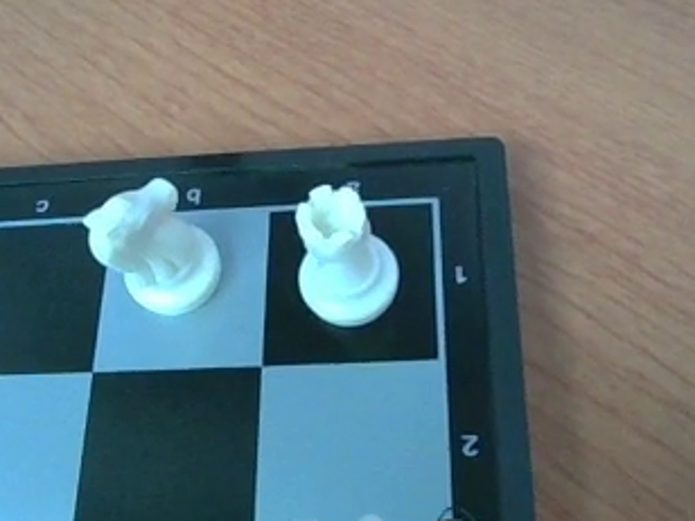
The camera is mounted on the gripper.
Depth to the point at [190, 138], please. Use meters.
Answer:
0.204 m.
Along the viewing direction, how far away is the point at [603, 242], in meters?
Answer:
0.178 m.
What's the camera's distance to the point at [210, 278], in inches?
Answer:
6.4 in.
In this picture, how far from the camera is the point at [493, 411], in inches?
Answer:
5.9 in.
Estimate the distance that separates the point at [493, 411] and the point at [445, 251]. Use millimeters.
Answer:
32 mm.
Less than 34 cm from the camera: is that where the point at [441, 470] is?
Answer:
Yes.
